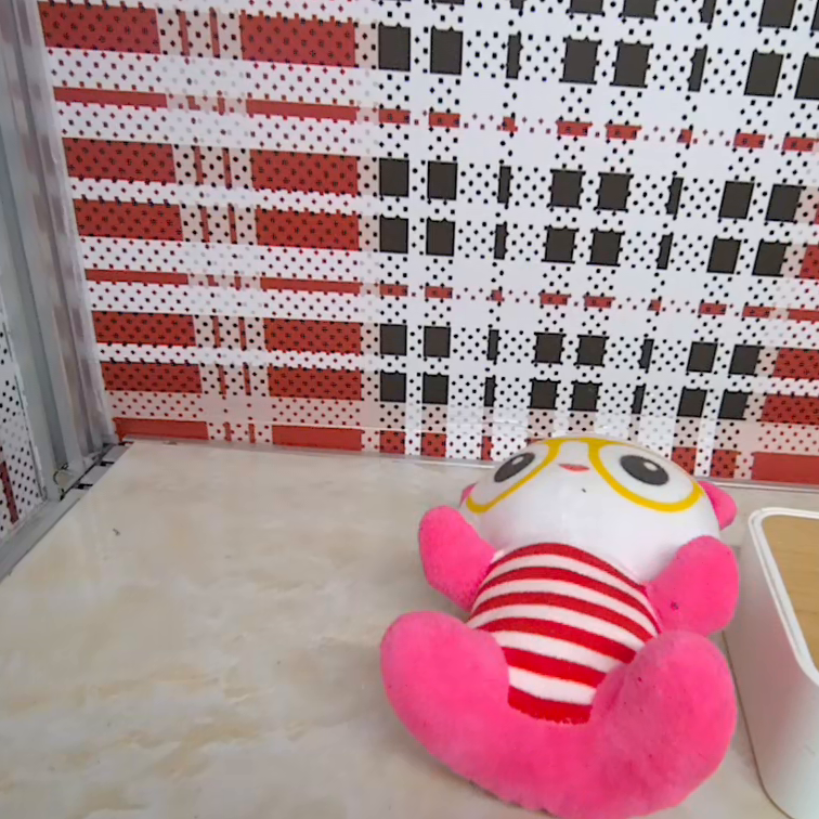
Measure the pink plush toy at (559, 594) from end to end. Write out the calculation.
Physical span ≈ 15.2 cm
Edges: (556, 815), (562, 438)
Span in pixels = sqrt((562 - 556)^2 + (815 - 438)^2) = 377 px
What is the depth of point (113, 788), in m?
0.275
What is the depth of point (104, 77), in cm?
44.4
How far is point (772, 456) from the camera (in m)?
0.562
